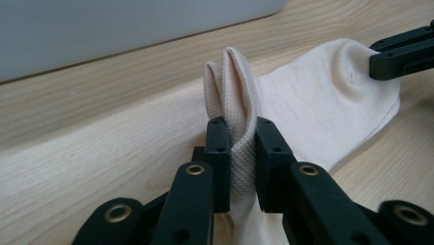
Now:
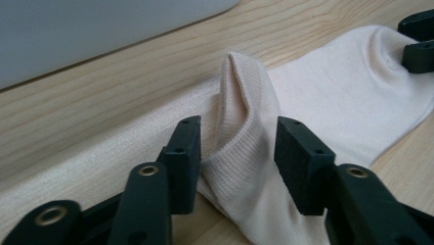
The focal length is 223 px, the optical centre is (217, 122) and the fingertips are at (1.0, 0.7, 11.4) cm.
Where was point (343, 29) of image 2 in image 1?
[351, 33]
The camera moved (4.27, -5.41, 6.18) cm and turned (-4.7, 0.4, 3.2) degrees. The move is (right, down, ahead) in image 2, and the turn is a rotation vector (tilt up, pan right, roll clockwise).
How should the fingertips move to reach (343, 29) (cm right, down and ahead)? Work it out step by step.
In image 1: (351, 33)
Lens distortion: small
Corrected for the turn = (351, 33) rotated by (4.7, -0.4, -3.2) degrees = (348, 4)
Shift in y = 4 - 29 = -25 px
Pixels from centre = 4 - 122 = -118 px
Depth = (focal length * move down - pixels from centre * move ahead) / shift = (223 * (-5.41) - (-118) * 6.18) / (-25) = (-1206.43 - (-729.24)) / (-25) = -477.19 / (-25) = 19.1 cm
Right of the camera ~ 10.9 cm
Down from the camera ~ -8.2 cm
Offset = (right, down, depth) - fingertips = (10.9, -8.2, 19.1) - (1.0, 0.7, 11.4) = (9.9, -8.9, 7.7) cm
Would the fingertips close on that exact spot? no
